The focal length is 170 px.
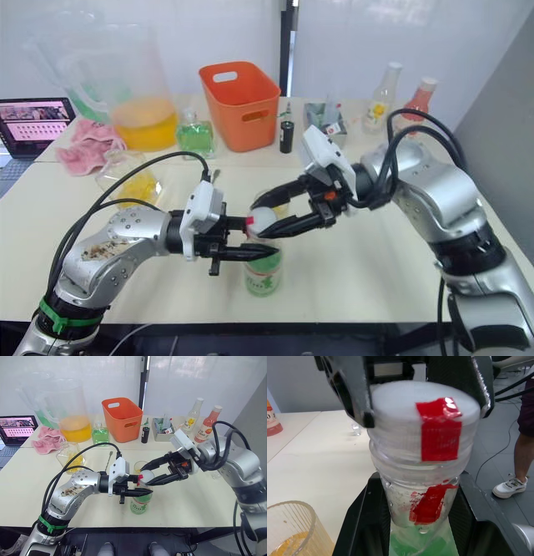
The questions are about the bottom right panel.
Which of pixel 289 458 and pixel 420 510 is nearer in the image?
pixel 420 510

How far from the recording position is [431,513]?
0.061m

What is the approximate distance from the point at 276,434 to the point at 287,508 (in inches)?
16.75

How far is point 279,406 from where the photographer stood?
68.8 cm

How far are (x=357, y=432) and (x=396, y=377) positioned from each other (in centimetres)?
35.9

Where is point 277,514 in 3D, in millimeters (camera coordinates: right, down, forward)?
(-120, 60, 160)

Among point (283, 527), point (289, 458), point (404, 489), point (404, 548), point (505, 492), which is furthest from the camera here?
point (505, 492)

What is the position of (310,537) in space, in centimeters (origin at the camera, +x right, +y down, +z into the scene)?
(-7.5, 6.9, 13.6)

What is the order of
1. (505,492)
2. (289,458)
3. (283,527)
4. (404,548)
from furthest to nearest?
1. (505,492)
2. (289,458)
3. (283,527)
4. (404,548)

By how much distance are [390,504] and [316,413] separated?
24.93 inches

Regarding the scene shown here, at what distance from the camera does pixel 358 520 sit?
0.187 ft

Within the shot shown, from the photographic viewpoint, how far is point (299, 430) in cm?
49.5

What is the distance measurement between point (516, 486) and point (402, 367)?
1297 millimetres

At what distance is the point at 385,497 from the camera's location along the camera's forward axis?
2.57 inches

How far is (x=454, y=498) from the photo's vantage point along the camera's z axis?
0.064 meters

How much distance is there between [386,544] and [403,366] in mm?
98

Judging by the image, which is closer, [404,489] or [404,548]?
[404,489]

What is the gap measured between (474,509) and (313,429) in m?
0.531

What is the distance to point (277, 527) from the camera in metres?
0.164

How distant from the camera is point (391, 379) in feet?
0.349

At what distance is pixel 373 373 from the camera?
0.101 meters

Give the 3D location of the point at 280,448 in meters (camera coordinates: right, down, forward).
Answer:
(-0.306, -0.015, 0.418)
